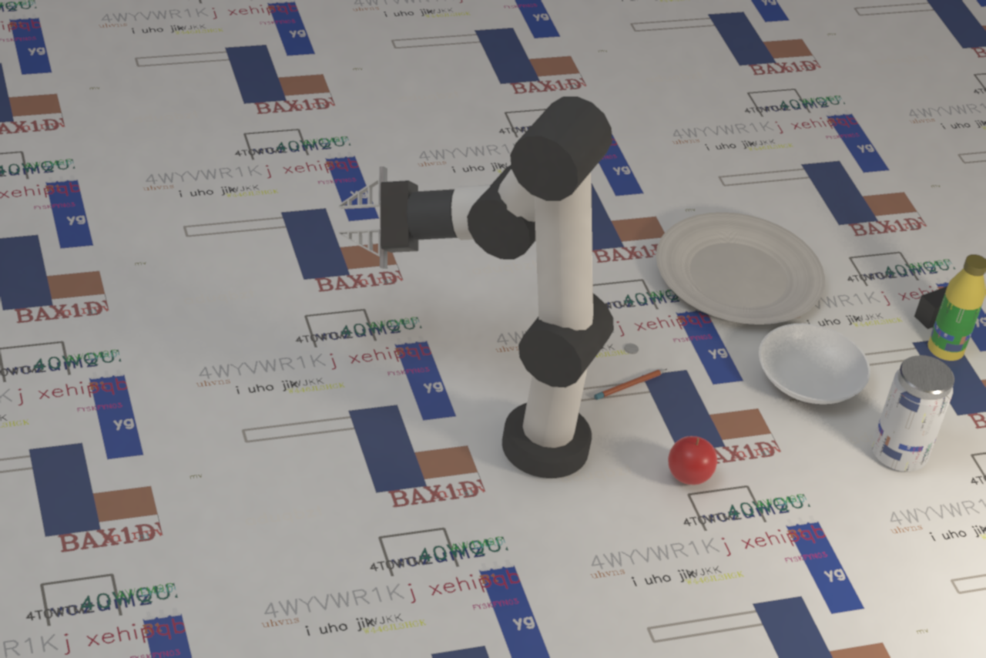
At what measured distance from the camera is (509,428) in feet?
8.664

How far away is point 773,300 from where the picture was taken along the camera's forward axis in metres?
2.932

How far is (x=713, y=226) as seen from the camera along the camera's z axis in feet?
9.923

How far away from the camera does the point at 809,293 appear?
9.635 ft

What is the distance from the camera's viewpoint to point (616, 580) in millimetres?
2522

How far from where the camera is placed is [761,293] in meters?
2.940

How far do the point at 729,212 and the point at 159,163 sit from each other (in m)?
0.820

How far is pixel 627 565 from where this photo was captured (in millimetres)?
2541

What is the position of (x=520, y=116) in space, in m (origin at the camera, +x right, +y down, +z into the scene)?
(0.041, -0.318, 3.185)

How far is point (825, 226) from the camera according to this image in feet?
10.089

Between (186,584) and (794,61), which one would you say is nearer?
(186,584)

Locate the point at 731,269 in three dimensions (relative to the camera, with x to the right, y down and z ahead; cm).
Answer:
(33.3, -8.3, 297.2)

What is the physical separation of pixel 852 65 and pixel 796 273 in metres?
0.560

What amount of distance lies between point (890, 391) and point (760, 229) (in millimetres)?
437

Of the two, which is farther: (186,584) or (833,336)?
(833,336)

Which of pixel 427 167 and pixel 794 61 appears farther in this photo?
pixel 794 61
